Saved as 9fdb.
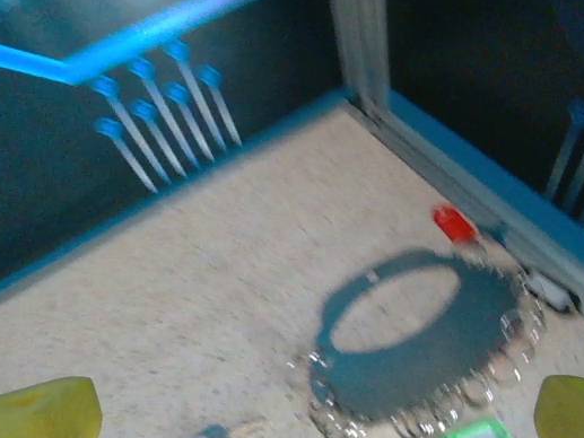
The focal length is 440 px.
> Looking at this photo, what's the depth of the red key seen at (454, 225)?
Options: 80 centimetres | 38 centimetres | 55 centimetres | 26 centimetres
38 centimetres
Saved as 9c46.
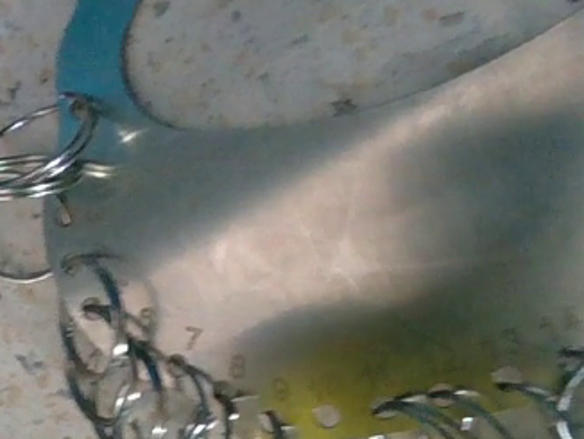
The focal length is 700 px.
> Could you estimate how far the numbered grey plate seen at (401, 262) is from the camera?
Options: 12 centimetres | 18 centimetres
12 centimetres
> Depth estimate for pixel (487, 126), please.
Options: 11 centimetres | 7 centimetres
11 centimetres
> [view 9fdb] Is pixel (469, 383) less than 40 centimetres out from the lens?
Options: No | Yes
Yes
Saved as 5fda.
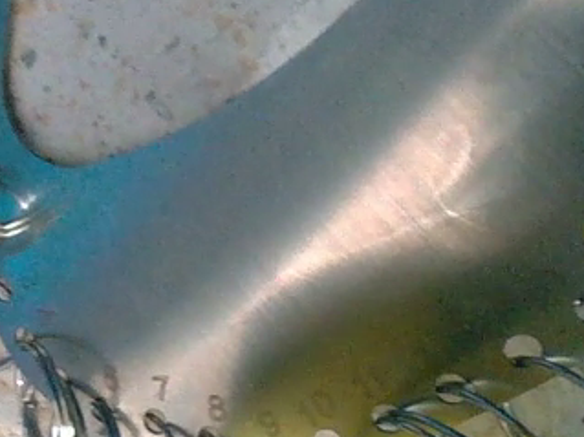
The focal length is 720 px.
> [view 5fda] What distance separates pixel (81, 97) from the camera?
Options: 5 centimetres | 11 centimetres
11 centimetres
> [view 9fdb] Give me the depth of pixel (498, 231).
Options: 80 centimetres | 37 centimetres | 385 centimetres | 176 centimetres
37 centimetres
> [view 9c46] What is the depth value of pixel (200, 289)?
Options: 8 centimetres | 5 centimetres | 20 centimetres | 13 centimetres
13 centimetres
